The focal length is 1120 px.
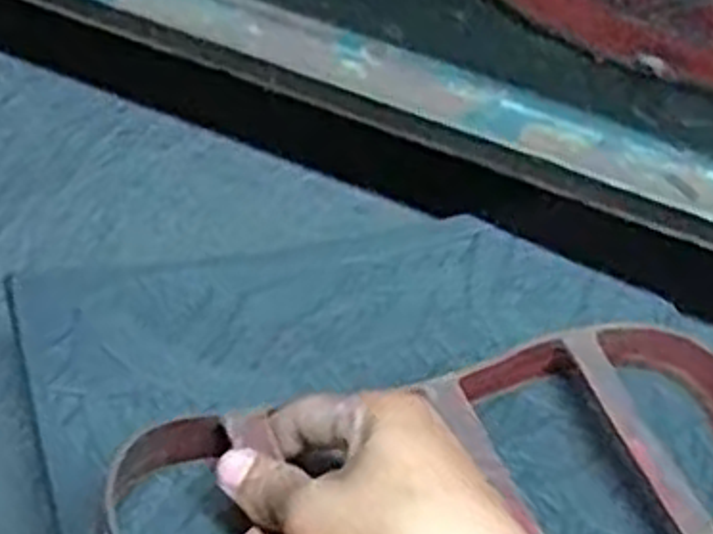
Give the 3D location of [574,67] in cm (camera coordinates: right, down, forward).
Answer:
(9.9, -9.1, 51.3)

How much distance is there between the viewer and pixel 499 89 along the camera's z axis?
54.4 cm

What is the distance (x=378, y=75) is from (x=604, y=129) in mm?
113

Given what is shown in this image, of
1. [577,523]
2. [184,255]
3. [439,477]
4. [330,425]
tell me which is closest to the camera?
[439,477]

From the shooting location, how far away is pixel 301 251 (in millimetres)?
593

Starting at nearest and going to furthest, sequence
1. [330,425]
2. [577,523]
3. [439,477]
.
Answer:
1. [439,477]
2. [330,425]
3. [577,523]

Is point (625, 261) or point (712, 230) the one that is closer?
point (712, 230)

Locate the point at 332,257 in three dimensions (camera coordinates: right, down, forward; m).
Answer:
(-0.013, -0.005, 0.590)

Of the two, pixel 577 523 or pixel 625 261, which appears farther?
pixel 625 261

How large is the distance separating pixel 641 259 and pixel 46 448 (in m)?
0.319

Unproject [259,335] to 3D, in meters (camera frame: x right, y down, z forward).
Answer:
(-0.047, 0.034, 0.548)

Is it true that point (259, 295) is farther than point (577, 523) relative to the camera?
Yes

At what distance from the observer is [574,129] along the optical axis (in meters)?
0.534

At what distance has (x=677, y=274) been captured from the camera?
23.32 inches

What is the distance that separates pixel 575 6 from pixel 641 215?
4.21 inches

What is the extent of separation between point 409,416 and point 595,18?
21.0 centimetres

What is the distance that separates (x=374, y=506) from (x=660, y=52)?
247 millimetres

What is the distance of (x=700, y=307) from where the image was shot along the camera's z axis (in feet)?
1.945

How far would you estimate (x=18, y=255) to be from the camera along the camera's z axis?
2.042 feet

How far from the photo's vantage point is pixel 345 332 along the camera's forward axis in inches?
22.15

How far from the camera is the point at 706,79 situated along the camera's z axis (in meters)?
0.479

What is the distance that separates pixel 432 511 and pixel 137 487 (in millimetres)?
139

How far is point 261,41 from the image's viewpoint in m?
0.568
